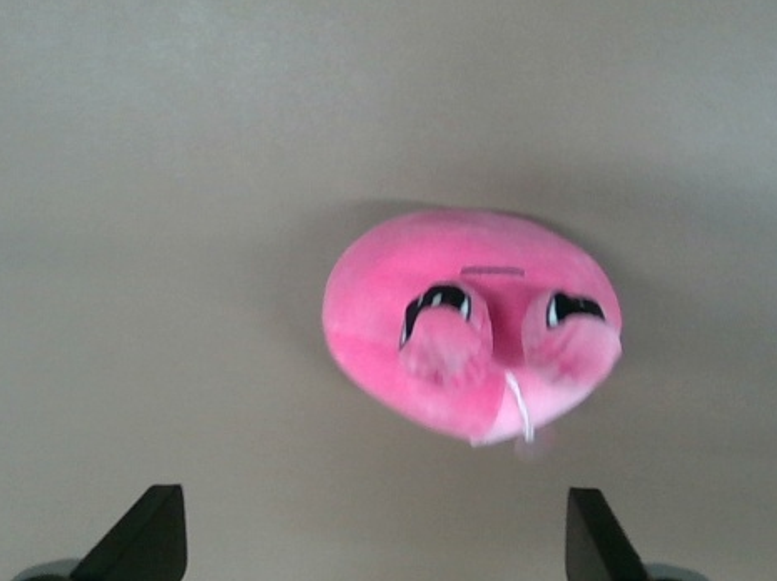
### I need to point straight at the pink toy located at column 472, row 319. How much left/right, how much up/down, in inches?
Right 1.5 inches and up 1.2 inches.

### please estimate depth for the pink toy located at column 472, row 319
In inches, please.
About 12.3 inches.

